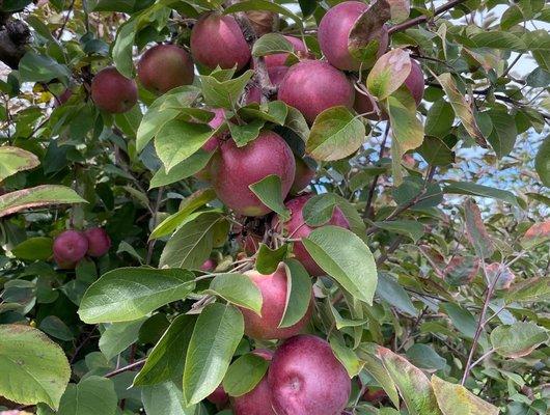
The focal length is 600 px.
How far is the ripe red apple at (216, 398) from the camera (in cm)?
98.3
